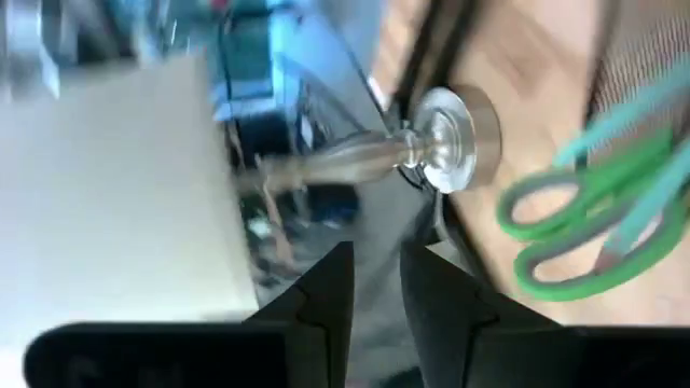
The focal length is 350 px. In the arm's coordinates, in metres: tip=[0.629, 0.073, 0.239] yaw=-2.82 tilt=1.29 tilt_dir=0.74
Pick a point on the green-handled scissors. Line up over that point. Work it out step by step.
Green-handled scissors: at (577, 221)
Where the gripper would land: (669, 182)
Error right in the image ~ -0.016 m
Error up in the image ~ -0.035 m
Image right, in the arm's axes = (cos(yaw), sin(yaw)) = (cos(-2.82), sin(-2.82)) = (-0.949, -0.316)
Image up, in the arm's axes = (-sin(yaw), cos(yaw)) = (0.316, -0.949)
Move = error right * image right + error up * image up = -0.016 * (-0.949, -0.316) + (-0.035) * (0.316, -0.949) = (0.004, 0.038) m
Goal = tip + move = (0.629, 0.073) + (0.004, 0.038) = (0.633, 0.111) m
Distance to move = sqrt(0.004**2 + 0.038**2) = 0.038 m
Lined up to begin with (within 0.02 m)? 0.038 >= 0.02, so no
